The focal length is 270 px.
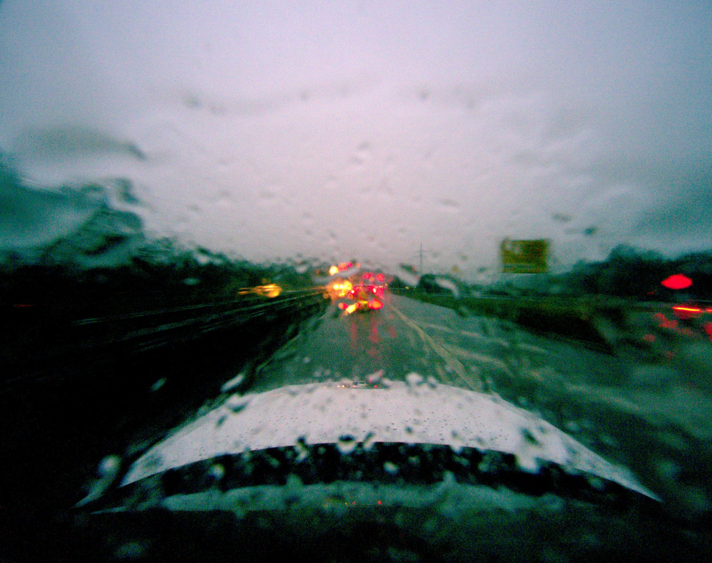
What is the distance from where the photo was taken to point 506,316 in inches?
457

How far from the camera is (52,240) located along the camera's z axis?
74.4ft

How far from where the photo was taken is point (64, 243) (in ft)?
70.7

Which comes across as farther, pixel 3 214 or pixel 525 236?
pixel 3 214

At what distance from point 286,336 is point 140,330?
13.7 ft

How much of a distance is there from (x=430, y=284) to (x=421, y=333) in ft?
34.4

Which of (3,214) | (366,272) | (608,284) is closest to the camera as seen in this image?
(608,284)

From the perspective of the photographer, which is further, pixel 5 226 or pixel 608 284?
pixel 5 226

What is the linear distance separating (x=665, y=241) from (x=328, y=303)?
14.8m

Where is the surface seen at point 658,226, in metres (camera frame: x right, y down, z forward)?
(7.37, -1.30, 6.61)

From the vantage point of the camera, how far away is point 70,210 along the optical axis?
912 inches

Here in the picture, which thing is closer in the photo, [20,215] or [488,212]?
[488,212]

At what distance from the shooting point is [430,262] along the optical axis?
17.6 meters

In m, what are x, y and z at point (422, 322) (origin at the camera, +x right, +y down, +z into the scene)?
(2.27, 1.52, 9.76)

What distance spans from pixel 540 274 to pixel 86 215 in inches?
1348

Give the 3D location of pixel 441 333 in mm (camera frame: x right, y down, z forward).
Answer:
(2346, 1562, 7820)

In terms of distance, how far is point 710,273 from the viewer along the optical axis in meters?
13.7

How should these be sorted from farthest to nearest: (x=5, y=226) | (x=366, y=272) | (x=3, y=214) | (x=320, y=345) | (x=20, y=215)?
(x=20, y=215), (x=3, y=214), (x=5, y=226), (x=366, y=272), (x=320, y=345)

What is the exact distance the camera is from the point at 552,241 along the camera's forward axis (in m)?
13.9

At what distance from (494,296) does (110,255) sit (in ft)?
101

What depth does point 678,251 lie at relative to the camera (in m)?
6.45

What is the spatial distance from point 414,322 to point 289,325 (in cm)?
446

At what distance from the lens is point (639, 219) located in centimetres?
678
